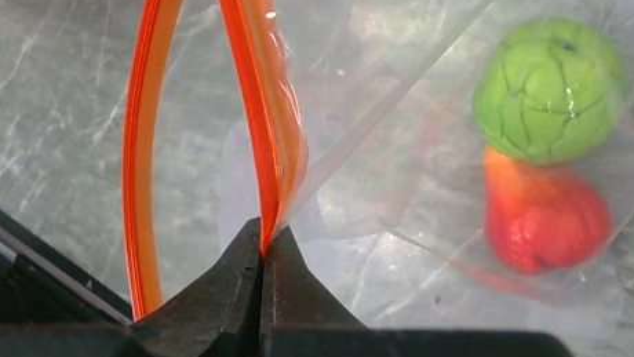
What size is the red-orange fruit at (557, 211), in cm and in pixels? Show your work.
Physical size ≈ 6.1 cm
Endpoints: (487, 211), (609, 211)
Size in the image = 609 − 487 = 122 px
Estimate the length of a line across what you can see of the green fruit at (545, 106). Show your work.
Physical size ≈ 7.7 cm
Endpoints: (523, 160), (581, 23)
Size in the image = √((581 − 523)² + (160 − 23)²) = 149 px
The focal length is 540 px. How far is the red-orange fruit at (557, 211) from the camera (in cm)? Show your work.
Depth = focal length × physical size / size in the image = 540 × 6.1 / 122 = 27.0 cm
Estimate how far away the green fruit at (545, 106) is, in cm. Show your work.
Depth = focal length × physical size / size in the image = 540 × 7.7 / 149 = 27.9 cm
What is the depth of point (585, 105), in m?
0.251
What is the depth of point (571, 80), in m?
0.254
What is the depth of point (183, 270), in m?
0.449
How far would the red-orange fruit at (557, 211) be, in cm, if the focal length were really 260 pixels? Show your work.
Depth = focal length × physical size / size in the image = 260 × 6.1 / 122 = 13.0 cm
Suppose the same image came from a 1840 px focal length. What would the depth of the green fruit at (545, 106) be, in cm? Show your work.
Depth = focal length × physical size / size in the image = 1840 × 7.7 / 149 = 95.1 cm
